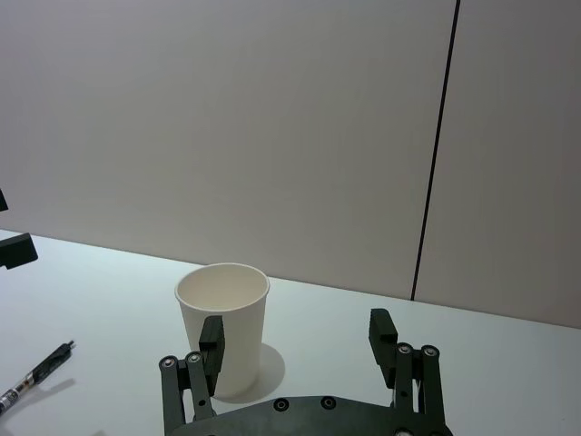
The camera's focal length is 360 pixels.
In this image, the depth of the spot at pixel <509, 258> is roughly 47.0 centimeters.
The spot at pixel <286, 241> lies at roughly 56.1 centimeters from the camera.
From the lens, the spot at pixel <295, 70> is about 47.0 centimeters away.
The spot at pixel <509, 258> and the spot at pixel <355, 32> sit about 35.3 centimeters from each other.
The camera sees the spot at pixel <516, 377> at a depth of 40.0 centimeters.
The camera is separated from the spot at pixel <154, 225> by 62.4 centimeters.
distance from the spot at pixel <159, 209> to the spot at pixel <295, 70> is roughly 32.3 centimeters
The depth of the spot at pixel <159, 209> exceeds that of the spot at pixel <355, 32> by 17.6 centimeters.
